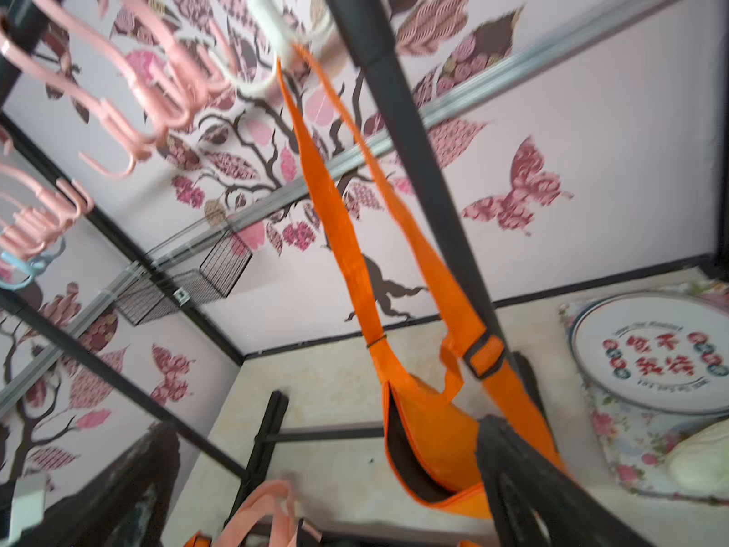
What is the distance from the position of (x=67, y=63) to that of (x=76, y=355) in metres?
0.530

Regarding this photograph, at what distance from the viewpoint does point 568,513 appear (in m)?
0.067

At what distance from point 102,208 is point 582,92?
1076 millimetres

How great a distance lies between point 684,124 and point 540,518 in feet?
2.281

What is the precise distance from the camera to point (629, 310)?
577mm

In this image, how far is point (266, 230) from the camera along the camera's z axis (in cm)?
73.5

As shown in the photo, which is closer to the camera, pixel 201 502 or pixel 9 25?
pixel 9 25

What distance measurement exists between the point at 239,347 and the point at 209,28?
2.809 ft

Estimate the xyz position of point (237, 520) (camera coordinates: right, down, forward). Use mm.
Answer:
(-234, 420, 549)

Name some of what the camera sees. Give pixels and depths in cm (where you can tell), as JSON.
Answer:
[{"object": "round white plate", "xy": [668, 351], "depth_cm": 51.5}, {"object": "bag", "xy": [425, 436]}, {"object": "white hook", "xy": [273, 31]}]

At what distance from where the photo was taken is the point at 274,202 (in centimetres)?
63.5

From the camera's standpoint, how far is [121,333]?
755 millimetres

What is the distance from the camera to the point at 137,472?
0.230ft

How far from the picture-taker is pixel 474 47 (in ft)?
1.586

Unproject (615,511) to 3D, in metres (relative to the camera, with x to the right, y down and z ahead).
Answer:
(0.303, 0.271, 0.427)

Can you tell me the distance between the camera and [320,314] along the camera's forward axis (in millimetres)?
883

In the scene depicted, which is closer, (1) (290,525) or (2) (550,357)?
(1) (290,525)

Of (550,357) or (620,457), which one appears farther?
(550,357)
